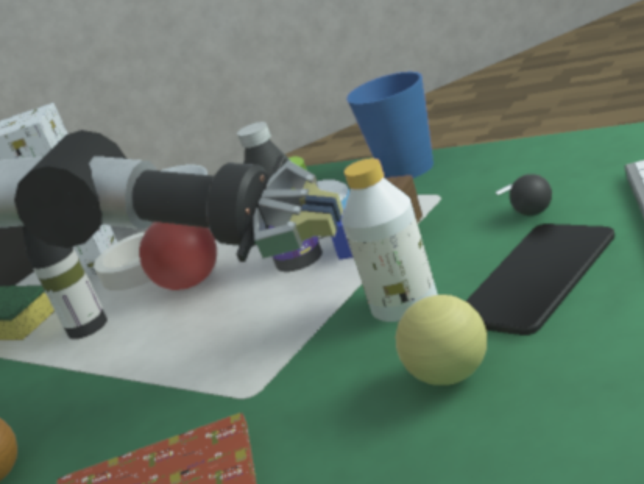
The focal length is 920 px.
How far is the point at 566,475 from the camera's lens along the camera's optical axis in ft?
1.870

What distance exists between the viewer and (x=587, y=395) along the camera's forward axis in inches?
24.85

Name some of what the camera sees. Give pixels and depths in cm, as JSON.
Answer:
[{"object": "ball", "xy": [530, 194], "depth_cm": 86.3}, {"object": "phone", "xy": [538, 277], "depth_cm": 77.0}]

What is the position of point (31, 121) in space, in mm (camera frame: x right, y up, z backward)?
(-327, 136, -1031)

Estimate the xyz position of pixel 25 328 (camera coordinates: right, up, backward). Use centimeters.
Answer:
(-32.5, -9.5, -99.5)

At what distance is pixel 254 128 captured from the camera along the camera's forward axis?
0.895 metres

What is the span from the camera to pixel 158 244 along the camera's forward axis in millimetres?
938

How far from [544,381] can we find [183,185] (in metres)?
0.317

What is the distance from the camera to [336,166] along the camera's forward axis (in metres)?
1.168

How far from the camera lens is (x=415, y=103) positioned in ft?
3.347

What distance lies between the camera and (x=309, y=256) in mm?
935

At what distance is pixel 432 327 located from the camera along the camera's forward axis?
65.5 cm
